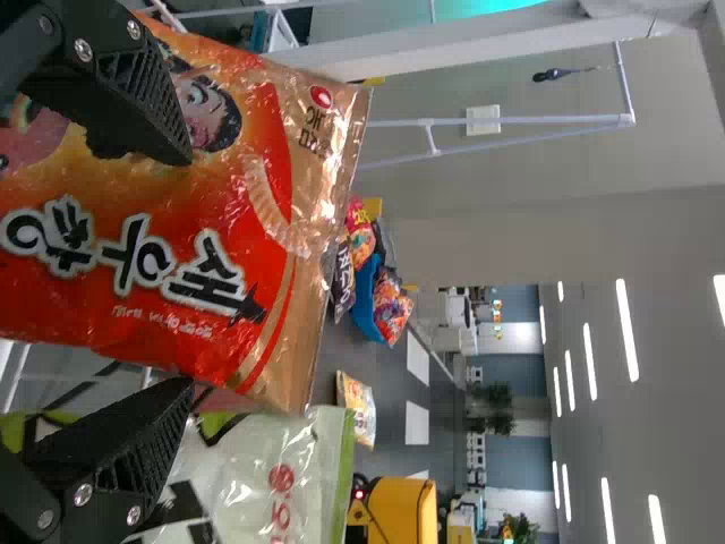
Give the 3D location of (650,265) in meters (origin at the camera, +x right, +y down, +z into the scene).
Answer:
(1.148, -0.015, 1.796)

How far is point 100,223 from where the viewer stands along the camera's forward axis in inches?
6.55

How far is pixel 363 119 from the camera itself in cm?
22.8

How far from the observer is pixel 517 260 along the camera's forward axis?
6.001 feet

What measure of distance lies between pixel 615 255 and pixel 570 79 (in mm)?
699

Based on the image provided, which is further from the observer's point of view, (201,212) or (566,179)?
(566,179)

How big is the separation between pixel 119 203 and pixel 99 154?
0.83 inches

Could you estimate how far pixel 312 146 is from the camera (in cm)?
20.1

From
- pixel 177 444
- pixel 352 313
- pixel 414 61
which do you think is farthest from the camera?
pixel 352 313

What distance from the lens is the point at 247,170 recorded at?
0.184 m

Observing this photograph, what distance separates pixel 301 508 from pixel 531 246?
1699 millimetres

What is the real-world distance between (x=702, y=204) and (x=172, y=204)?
1.624 m

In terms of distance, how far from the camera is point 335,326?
4.066ft

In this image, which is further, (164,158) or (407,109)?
(407,109)

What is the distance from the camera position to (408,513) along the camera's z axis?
2752 millimetres

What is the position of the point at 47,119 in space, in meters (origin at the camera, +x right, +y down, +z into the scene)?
(-0.121, -0.057, 0.167)

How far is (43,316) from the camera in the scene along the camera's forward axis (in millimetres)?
164

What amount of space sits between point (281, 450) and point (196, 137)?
12.7 centimetres

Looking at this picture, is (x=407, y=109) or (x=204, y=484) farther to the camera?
(x=407, y=109)

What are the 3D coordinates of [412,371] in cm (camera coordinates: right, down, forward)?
(61.7, 138.9, 609.0)

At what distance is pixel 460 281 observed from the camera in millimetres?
2091

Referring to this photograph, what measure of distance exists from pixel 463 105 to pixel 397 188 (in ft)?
1.319

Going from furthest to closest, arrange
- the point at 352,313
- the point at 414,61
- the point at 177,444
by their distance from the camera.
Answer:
the point at 352,313 → the point at 414,61 → the point at 177,444
